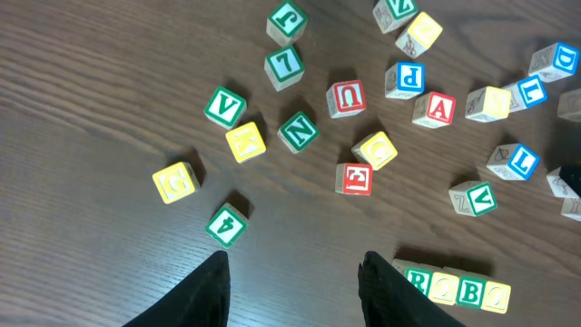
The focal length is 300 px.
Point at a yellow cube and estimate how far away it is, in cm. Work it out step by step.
Pixel: (245, 139)
Edge pixels: (239, 127), (252, 157)
Size in the image = sqrt((252 - 239)**2 + (157 - 127)**2) = 33 px
Actual size ~ 3.1 cm
Distance from the camera = focal length * actual size / size in the image = 300 * 3.1 / 33 = 28.2 cm
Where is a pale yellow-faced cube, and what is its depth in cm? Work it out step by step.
Pixel: (374, 150)
Edge pixels: (361, 162), (389, 140)
Size in the image = sqrt((389 - 361)**2 + (162 - 140)**2) = 36 px
Actual size ~ 3.5 cm
Distance from the camera = focal length * actual size / size in the image = 300 * 3.5 / 36 = 29.2 cm
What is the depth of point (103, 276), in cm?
28.7
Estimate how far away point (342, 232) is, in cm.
31.9
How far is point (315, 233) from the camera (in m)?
0.32
